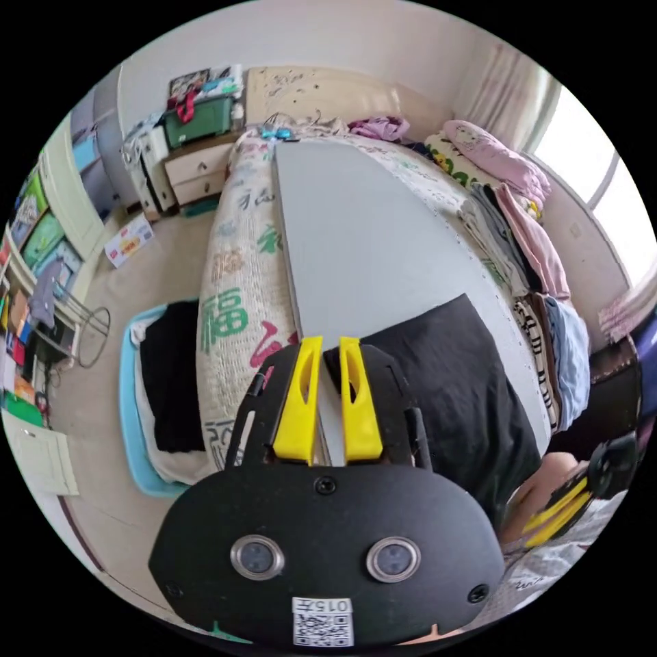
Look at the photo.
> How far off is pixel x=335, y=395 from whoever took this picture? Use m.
Roughly 0.231 m
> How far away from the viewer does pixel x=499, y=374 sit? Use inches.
Roughly 10.0 in
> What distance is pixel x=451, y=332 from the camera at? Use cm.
Roughly 27.2 cm
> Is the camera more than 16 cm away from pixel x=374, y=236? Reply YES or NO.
YES
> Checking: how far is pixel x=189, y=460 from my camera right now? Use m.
Roughly 0.350 m
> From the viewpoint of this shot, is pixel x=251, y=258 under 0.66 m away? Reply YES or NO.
YES
